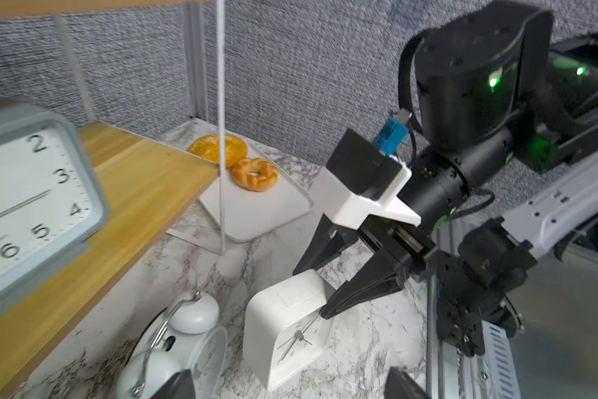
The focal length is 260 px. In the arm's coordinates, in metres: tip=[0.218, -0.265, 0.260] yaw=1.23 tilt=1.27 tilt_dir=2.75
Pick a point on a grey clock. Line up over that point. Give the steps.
Grey clock: at (6, 206)
Spot straight below the gripper: below the image
Gap right in the image ~ -0.183 m
Gap up in the image ~ 0.103 m
Image right, in the arm's axes = (cos(yaw), sin(yaw)) = (cos(1.23), sin(1.23)) = (0.334, 0.942)
Image up, in the arm's axes = (-sin(yaw), cos(yaw)) = (-0.942, 0.334)
Move = gap right * image right + gap up * image up = -0.183 * (0.334, 0.942) + 0.103 * (-0.942, 0.334) = (-0.158, -0.138) m
New position = tip + move = (0.218, -0.265) + (-0.158, -0.138) = (0.060, -0.403) m
Length of the move = sqrt((-0.158)**2 + (-0.138)**2) = 0.210 m
Already lined up (within 0.02 m)? 0.210 >= 0.02, so no
